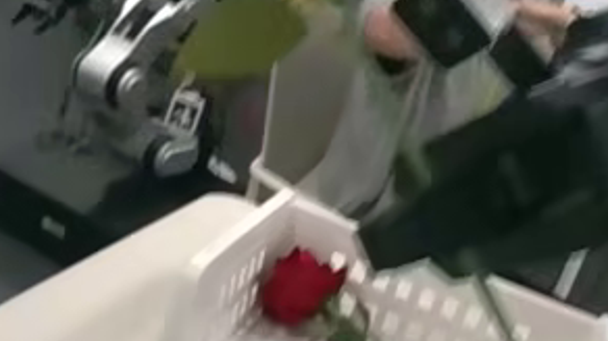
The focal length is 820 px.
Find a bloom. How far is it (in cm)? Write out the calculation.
Pixel: (298, 285)
Endpoints: (276, 262), (320, 306)
Span in pixels = sqrt((320 - 276)**2 + (306 - 262)**2) = 62 px
Physical span ~ 6.0 cm
Depth = focal length * physical span / span in pixels = 820 * 6.0 / 62 = 79.4 cm
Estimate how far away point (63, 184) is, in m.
2.373
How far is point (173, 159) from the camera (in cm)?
248.8
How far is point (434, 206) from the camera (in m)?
0.321
